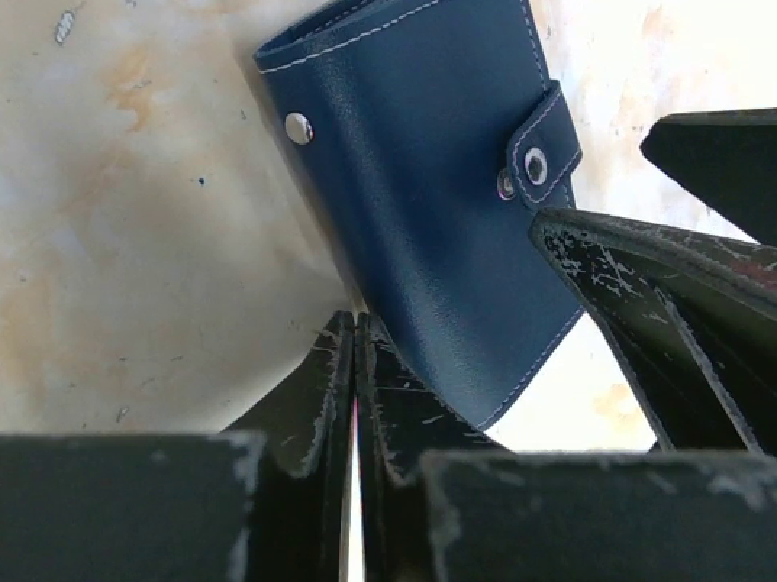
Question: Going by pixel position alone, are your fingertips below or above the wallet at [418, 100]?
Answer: below

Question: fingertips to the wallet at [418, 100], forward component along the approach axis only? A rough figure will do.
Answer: 3 cm

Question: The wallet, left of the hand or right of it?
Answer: right

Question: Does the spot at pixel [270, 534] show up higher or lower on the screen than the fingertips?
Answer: lower

